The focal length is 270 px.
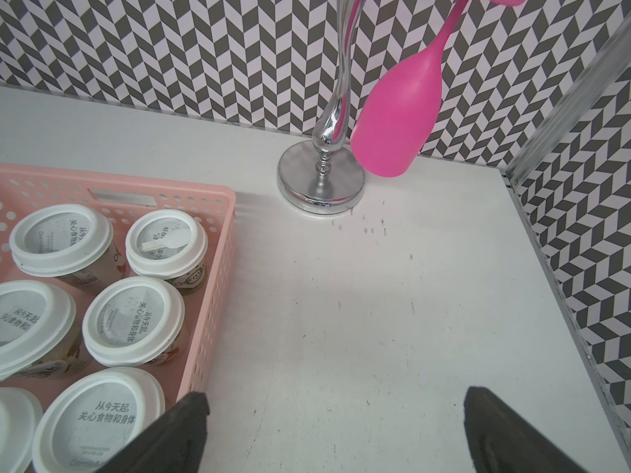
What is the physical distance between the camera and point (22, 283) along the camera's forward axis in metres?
0.221

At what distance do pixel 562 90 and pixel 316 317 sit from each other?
1.855 ft

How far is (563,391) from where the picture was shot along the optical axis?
0.317 metres

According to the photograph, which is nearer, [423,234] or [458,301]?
[458,301]

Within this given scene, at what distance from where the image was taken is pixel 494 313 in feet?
1.194

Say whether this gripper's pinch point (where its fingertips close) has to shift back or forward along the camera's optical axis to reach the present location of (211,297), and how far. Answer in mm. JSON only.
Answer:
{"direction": "forward", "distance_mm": 147}

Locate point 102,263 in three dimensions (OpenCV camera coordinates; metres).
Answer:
(-0.215, 0.026, 0.268)

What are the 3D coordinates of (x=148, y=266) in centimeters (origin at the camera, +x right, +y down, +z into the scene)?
(-15.6, 2.7, 24.7)

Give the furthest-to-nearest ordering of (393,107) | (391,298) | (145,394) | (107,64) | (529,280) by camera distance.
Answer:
(107,64) > (529,280) > (391,298) > (393,107) > (145,394)

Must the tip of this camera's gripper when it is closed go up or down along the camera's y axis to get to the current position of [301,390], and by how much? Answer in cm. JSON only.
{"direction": "down", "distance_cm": 9.8}

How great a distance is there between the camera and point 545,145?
53.2 centimetres

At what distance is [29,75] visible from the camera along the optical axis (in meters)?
0.469

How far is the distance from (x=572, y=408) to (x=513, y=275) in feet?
0.556

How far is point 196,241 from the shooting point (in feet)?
0.882

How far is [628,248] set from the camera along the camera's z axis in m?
0.383

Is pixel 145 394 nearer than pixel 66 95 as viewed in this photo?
Yes

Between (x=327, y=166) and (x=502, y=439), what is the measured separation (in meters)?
0.396

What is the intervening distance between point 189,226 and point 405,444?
30.4cm

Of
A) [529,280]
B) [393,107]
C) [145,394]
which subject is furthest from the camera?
[529,280]

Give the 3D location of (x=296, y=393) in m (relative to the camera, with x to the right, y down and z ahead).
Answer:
(-0.019, 0.154, 0.273)

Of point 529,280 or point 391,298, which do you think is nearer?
point 391,298

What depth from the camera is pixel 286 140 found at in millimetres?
515

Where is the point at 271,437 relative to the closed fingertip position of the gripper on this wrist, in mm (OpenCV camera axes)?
(-48, 126, 156)

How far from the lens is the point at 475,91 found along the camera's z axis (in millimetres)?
474

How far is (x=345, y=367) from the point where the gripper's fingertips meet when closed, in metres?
0.221

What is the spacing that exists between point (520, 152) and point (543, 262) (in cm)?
22.3

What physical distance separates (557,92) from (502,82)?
0.344 ft
